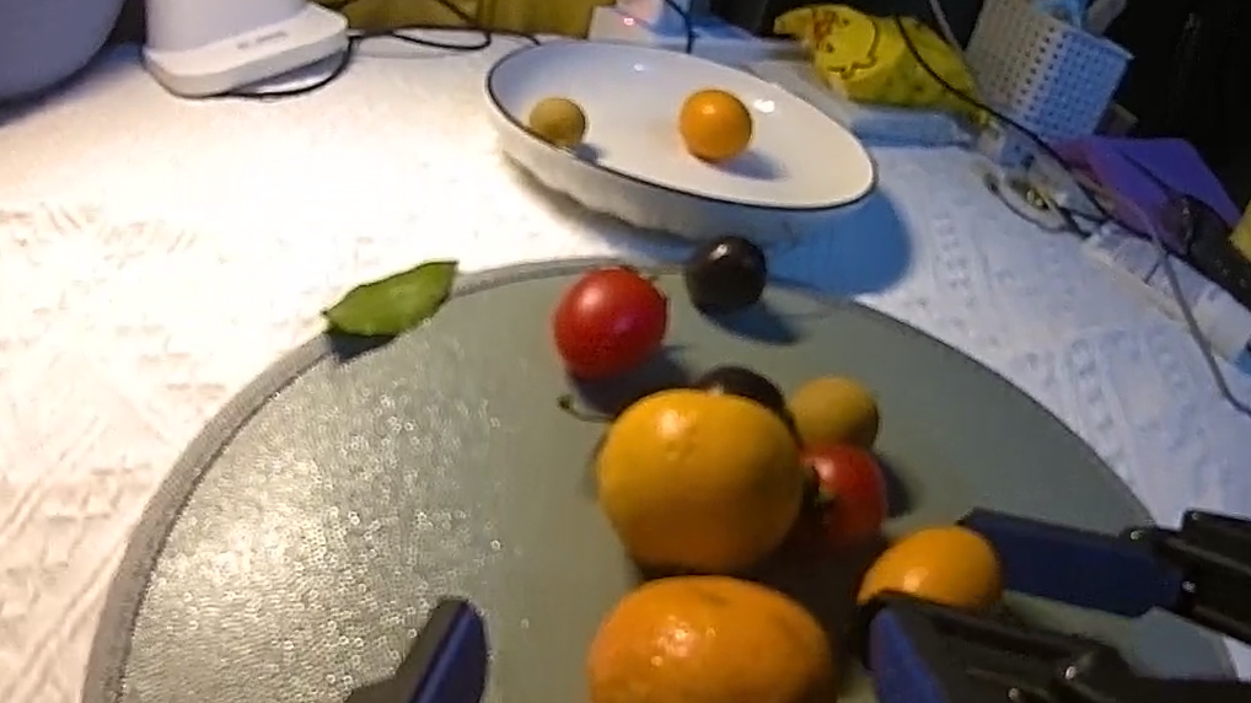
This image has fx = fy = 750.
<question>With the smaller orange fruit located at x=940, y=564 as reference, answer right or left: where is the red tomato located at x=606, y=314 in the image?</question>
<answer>left</answer>
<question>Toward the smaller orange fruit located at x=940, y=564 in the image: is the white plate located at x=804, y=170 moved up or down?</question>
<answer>down</answer>
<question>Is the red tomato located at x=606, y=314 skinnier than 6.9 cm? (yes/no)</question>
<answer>yes</answer>
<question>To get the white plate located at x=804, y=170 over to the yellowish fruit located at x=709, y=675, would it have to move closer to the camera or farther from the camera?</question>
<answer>closer</answer>
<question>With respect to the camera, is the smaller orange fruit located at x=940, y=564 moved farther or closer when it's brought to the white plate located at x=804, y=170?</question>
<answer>farther</answer>
